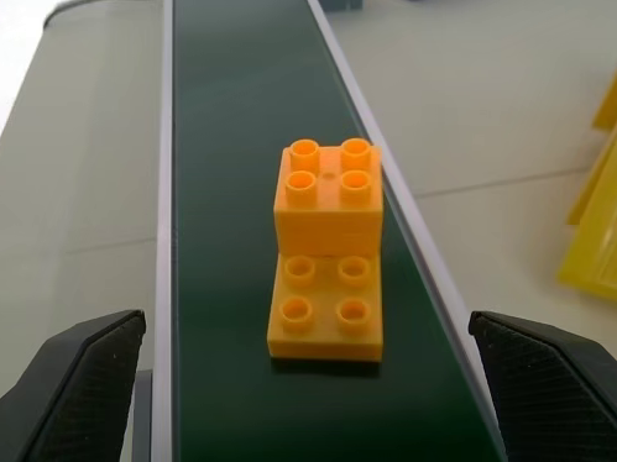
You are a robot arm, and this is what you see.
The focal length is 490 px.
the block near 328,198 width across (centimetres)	3
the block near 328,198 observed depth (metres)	0.13
